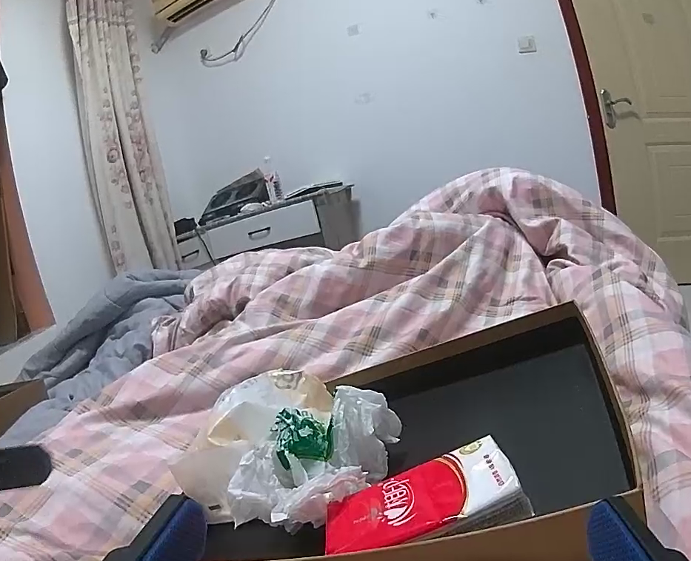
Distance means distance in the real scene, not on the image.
The distance separating point (630, 319) and point (526, 266) is roughly 18.8 centimeters.
Point (630, 319) lies at roughly 34.9 centimeters from the camera.
The camera is separated from point (526, 41) by 171.7 centimeters.
